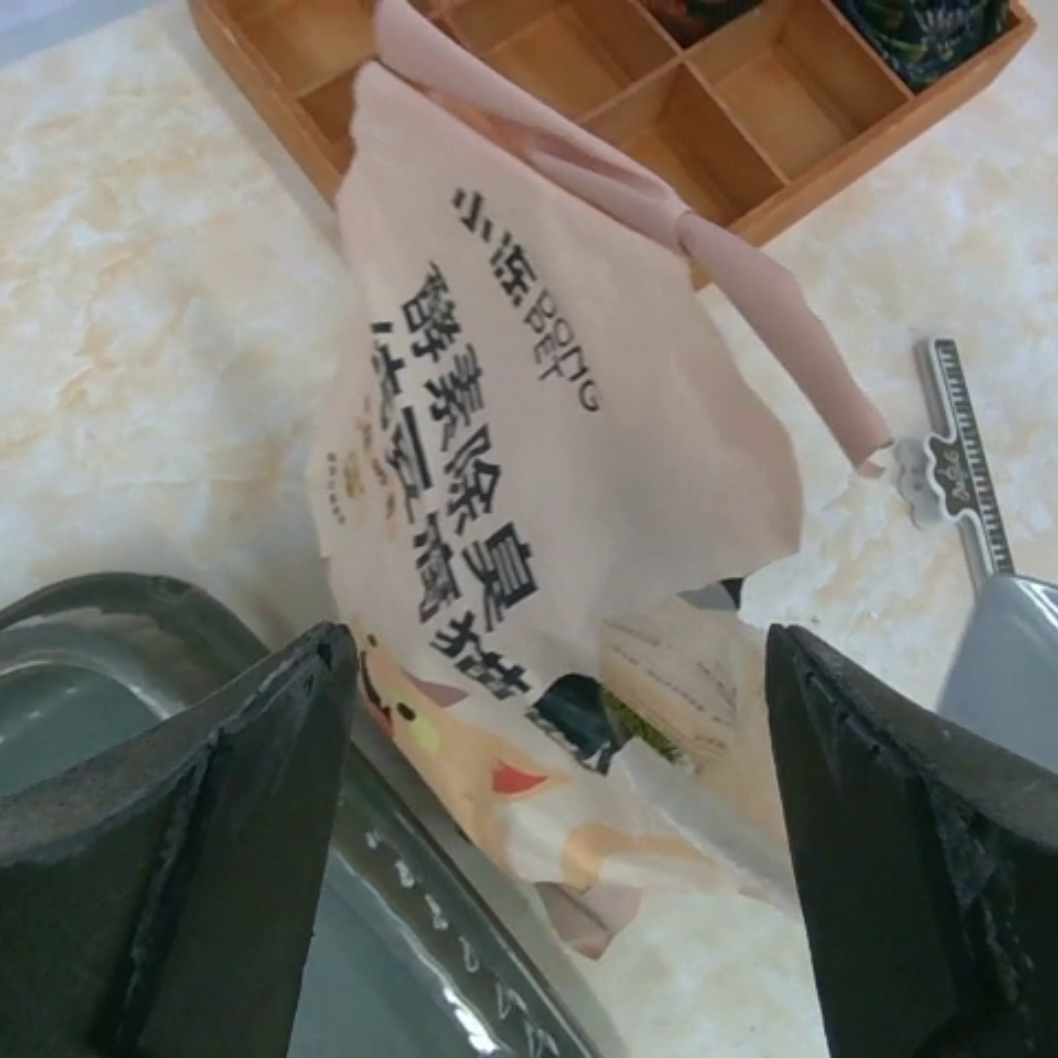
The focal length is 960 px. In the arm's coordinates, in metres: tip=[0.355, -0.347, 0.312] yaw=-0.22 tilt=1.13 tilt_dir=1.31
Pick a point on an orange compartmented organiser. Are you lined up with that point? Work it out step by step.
Orange compartmented organiser: pixel (799, 126)
Where the gripper would land if it went straight down: (525, 703)
Gap right in the picture ≈ 0.151 m
Gap up in the picture ≈ 0.319 m
Picture right, in the arm's axes = (cos(yaw), sin(yaw)) = (cos(-0.22), sin(-0.22)) = (0.976, -0.218)
Picture up, in the arm's axes = (-sin(yaw), cos(yaw)) = (0.218, 0.976)
Move = gap right × picture right + gap up × picture up = 0.151 × (0.976, -0.218) + 0.319 × (0.218, 0.976) = (0.217, 0.278) m
New position = tip + move = (0.355, -0.347) + (0.217, 0.278) = (0.572, -0.069) m
Length of the move = √(0.217² + 0.278²) = 0.353 m
Lined up (within 0.02 m)? 0.353 ≥ 0.02, so no
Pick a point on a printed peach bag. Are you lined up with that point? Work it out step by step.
Printed peach bag: pixel (552, 463)
Where the gripper would land if it went straight down: (525, 703)
Gap right in the picture ≈ 0.003 m
Gap up in the picture ≈ 0.050 m
Picture right, in the arm's axes = (cos(yaw), sin(yaw)) = (cos(-0.22), sin(-0.22)) = (0.976, -0.218)
Picture up, in the arm's axes = (-sin(yaw), cos(yaw)) = (0.218, 0.976)
Move = gap right × picture right + gap up × picture up = 0.003 × (0.976, -0.218) + 0.050 × (0.218, 0.976) = (0.014, 0.048) m
New position = tip + move = (0.355, -0.347) + (0.014, 0.048) = (0.369, -0.299) m
Length of the move = √(0.014² + 0.048²) = 0.050 m
Lined up (within 0.02 m)? 0.050 ≥ 0.02, so no
